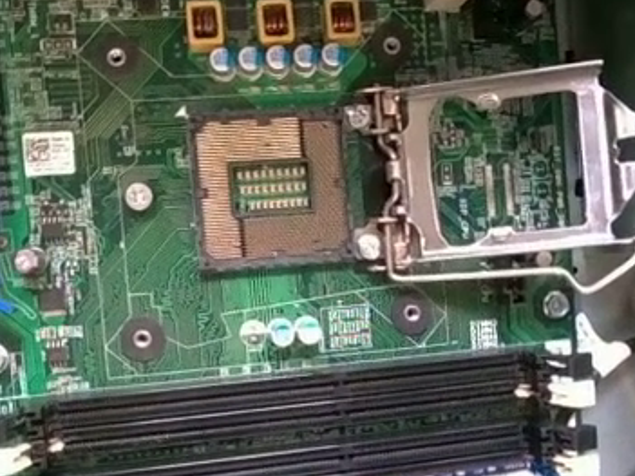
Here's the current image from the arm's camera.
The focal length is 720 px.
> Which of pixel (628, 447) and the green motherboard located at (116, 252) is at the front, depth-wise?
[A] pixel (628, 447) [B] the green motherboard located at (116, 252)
B
